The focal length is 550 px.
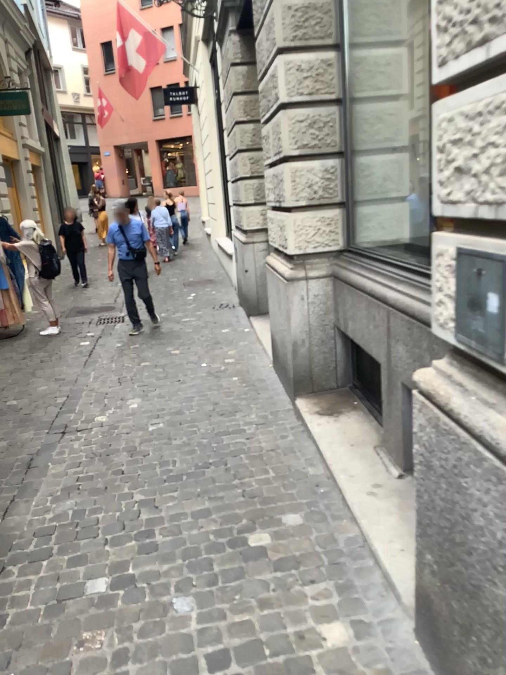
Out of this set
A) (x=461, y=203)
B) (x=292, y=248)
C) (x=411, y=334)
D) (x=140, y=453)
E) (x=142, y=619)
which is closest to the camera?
(x=461, y=203)

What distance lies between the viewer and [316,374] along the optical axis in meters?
3.90

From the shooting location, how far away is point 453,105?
1255 mm

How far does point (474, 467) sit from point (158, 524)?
68.4 inches

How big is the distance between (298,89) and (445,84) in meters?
2.44

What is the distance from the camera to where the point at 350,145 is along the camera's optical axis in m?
3.63

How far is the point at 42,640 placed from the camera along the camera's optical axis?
6.36 ft

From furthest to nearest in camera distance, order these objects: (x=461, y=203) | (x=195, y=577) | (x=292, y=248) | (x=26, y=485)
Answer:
(x=292, y=248)
(x=26, y=485)
(x=195, y=577)
(x=461, y=203)

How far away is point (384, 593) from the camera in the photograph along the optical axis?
2004 millimetres

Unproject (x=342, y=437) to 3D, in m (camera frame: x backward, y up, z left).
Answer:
(-3.24, -0.63, -0.53)

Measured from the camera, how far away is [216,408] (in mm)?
4047

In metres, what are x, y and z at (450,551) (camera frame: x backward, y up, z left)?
(-1.44, -0.58, -0.52)

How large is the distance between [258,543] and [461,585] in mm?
1144

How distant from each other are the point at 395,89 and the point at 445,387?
2849 mm

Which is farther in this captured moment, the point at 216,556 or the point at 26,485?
the point at 26,485

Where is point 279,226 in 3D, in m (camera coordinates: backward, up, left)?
(-3.84, 0.72, -0.19)

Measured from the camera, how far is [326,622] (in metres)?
1.89

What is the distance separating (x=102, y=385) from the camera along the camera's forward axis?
4.84 metres

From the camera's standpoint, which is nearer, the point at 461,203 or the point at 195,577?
the point at 461,203

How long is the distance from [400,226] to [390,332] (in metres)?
1.34

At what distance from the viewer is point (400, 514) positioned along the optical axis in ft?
7.88

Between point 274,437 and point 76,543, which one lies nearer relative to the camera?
point 76,543

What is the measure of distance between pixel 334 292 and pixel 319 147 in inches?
37.3
